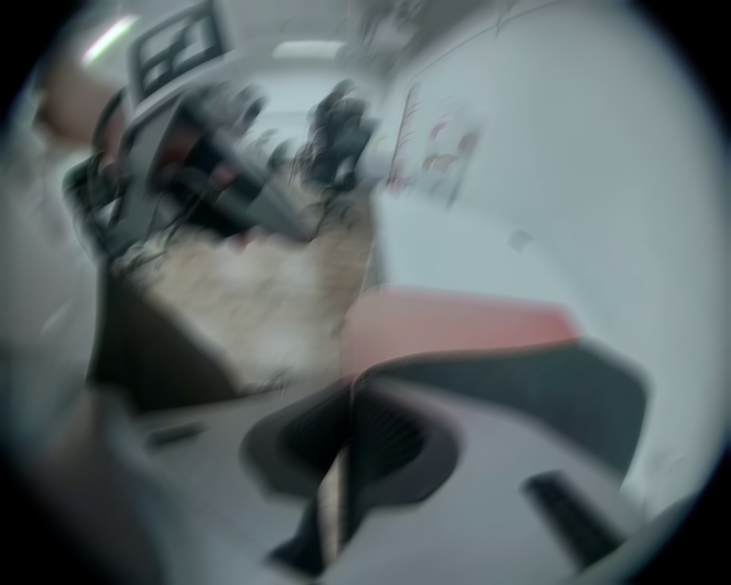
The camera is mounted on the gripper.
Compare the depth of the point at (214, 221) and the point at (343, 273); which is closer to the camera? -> It looks like the point at (214, 221) is nearer.
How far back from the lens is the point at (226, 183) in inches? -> About 3.1 inches from the camera.
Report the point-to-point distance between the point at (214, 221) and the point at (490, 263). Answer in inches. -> I'd say 15.6 inches.
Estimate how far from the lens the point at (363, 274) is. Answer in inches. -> 54.2 inches, roughly.
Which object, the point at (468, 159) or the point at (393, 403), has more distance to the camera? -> the point at (468, 159)
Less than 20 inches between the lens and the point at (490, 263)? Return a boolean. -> True
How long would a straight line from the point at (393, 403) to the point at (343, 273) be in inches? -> It's about 51.1 inches.
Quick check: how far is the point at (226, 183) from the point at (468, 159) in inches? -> Best guess: 57.2 inches.
